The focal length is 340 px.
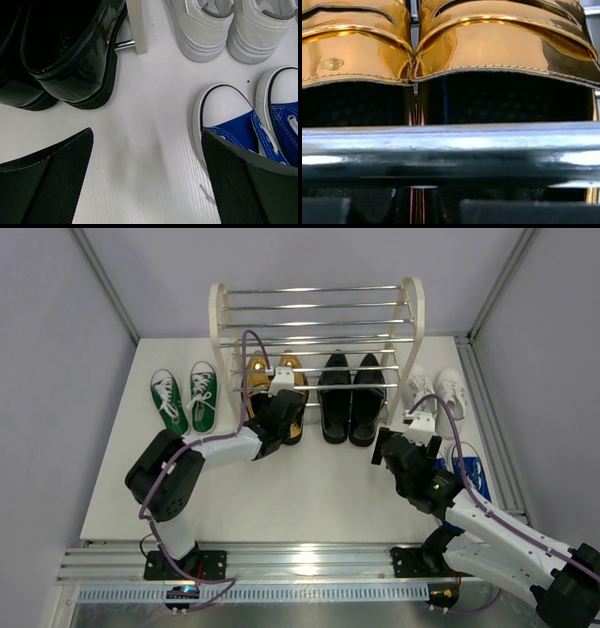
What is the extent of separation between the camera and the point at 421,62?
0.554ft

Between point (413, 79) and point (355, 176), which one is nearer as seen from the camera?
point (355, 176)

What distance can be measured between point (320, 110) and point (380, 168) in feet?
0.31

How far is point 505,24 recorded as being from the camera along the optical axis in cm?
15.9

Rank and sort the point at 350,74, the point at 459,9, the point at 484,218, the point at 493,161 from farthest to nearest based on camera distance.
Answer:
1. the point at 459,9
2. the point at 350,74
3. the point at 493,161
4. the point at 484,218

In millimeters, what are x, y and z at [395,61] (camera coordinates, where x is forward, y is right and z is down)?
(164, -27, -25)

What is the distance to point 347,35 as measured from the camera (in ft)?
0.52

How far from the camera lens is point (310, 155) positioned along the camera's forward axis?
0.272ft

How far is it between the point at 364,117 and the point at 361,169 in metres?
0.09

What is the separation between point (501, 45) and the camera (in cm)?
15.3

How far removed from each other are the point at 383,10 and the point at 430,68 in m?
0.04

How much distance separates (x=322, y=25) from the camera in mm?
158

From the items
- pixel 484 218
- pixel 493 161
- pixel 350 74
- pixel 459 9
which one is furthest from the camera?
pixel 459 9

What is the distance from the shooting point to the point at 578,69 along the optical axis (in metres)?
0.16

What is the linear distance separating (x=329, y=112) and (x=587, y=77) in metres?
0.12

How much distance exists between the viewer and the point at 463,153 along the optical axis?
83 millimetres

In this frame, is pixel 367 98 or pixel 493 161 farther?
pixel 367 98

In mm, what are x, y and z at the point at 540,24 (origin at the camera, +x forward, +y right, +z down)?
(159, 41, -40)

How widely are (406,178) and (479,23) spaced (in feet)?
0.32

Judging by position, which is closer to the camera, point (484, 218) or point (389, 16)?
point (484, 218)

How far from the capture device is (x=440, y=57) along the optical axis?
0.16m

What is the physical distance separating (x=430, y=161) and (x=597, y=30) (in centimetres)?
22.4

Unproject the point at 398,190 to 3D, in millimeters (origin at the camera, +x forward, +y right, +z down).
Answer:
(87, -14, 20)
